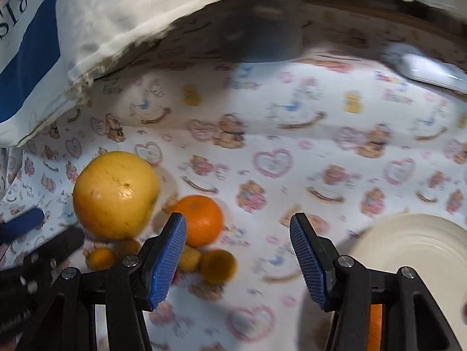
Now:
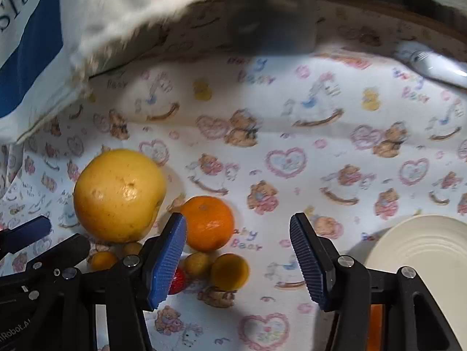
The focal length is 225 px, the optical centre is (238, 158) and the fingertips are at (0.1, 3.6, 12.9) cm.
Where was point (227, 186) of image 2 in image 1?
[217, 185]
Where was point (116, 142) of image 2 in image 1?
[112, 144]
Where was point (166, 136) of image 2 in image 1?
[159, 138]
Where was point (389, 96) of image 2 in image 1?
[372, 99]
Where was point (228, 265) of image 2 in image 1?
[217, 260]
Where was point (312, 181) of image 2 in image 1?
[298, 181]
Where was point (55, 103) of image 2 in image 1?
[54, 109]
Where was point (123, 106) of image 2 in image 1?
[119, 110]
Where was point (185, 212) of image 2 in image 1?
[183, 212]
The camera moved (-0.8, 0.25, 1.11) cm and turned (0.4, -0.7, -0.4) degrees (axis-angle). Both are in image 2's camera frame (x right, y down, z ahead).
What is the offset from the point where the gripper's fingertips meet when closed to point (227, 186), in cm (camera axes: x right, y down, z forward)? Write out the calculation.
Same point in image 1: (217, 185)
Lens distortion: small
Corrected for the turn = (217, 185) rotated by (-0.4, 0.7, 0.4) degrees = (220, 186)
Shift in x = 220 - 227 = -7 px, too small to triangulate
Estimated depth: about 22.3 cm
Right of the camera = (x - centre x) * depth / focal length = (227 - 238) * 22.3 / 225 = -1.1 cm
Down from the camera = (y - centre y) * depth / focal length = (186 - 158) * 22.3 / 225 = 2.8 cm
From the fingertips = (right, down, depth) - fingertips = (-1.1, 2.8, 22.3) - (0.1, 3.6, 12.9) = (-1.2, -0.8, 9.4) cm
Between the fingers? no
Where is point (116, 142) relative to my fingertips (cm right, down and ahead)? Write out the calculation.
Same point in image 1: (112, 144)
Lens distortion: too large to triangulate
Estimated depth: about 22.5 cm
Right of the camera: about -13.8 cm
Down from the camera: about -1.8 cm
From the fingertips = (right, down, depth) - fingertips = (-13.8, -1.8, 22.5) - (0.1, 3.6, 12.9) = (-13.9, -5.4, 9.6) cm
Between the fingers? no
